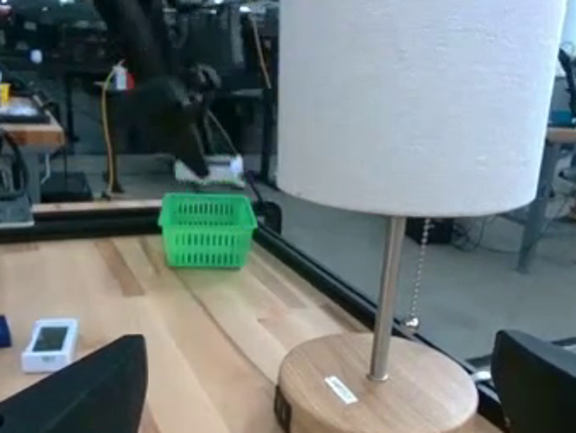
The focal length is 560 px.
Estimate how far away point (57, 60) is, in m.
3.840
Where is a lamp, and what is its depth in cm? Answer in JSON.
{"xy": [418, 45], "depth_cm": 25.2}
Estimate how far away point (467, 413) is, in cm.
35.8
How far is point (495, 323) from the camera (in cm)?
261.6
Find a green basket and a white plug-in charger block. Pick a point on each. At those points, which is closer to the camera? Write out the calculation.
Green basket: pixel (195, 210), depth ≈ 74.8 cm
White plug-in charger block: pixel (51, 348), depth ≈ 43.7 cm
Depths: 43.7 < 74.8
Closer: white plug-in charger block
